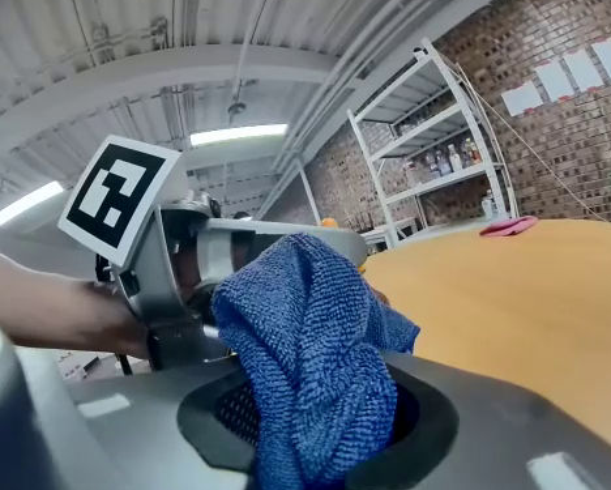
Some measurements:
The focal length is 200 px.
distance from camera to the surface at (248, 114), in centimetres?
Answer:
It's about 266.1 centimetres away.
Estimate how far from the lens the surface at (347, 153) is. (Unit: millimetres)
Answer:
2802 millimetres from the camera.
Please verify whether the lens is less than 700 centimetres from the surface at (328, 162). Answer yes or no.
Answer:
yes
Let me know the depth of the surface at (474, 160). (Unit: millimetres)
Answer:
Around 1026 millimetres.
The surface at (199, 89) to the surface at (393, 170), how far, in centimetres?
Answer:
The distance is about 255.1 centimetres.
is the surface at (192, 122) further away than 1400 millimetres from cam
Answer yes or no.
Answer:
yes
